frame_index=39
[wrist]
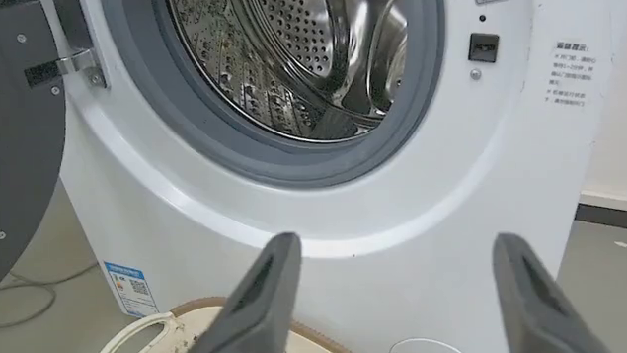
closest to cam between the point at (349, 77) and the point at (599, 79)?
the point at (599, 79)
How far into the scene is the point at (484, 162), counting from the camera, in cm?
40.9 cm
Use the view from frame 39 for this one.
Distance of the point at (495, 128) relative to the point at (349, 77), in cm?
47.3 cm
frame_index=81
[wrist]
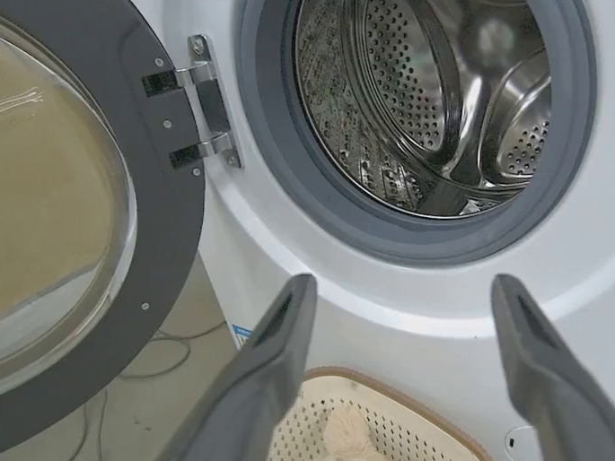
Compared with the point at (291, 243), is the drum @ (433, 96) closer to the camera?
no
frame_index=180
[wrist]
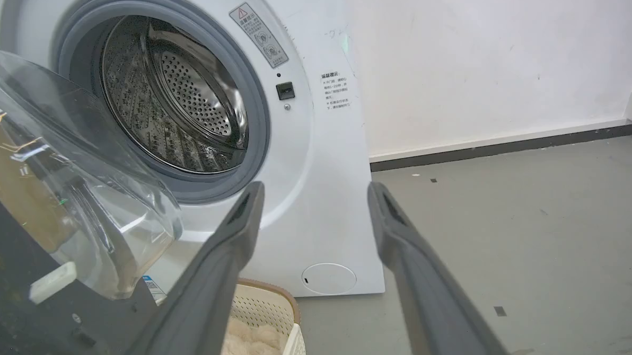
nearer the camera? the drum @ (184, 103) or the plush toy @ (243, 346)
the plush toy
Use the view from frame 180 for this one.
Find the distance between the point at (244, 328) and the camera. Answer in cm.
48.0 cm
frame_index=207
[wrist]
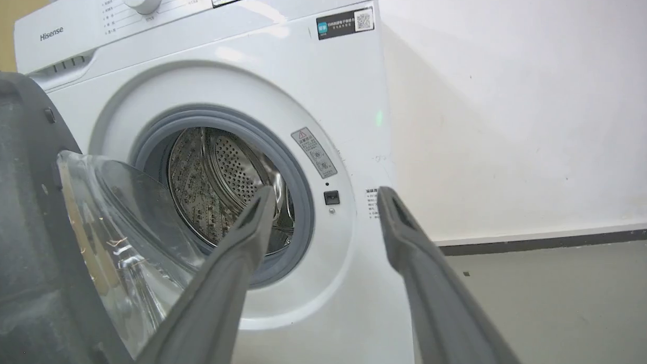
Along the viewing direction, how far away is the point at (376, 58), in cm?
30.1 cm
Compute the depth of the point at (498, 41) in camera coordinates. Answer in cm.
67.7 cm
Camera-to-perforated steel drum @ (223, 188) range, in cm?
79.0 cm
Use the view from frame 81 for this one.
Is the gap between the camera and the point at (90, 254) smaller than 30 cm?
no
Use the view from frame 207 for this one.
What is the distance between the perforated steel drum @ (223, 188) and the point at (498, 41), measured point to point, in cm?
88.3 cm
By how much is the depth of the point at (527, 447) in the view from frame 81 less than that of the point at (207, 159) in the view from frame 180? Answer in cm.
26.9 cm
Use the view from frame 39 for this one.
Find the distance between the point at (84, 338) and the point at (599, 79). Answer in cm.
79.8 cm
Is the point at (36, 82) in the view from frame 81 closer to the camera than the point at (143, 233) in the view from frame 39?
yes
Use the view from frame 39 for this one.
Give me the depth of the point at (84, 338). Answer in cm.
79.2 cm
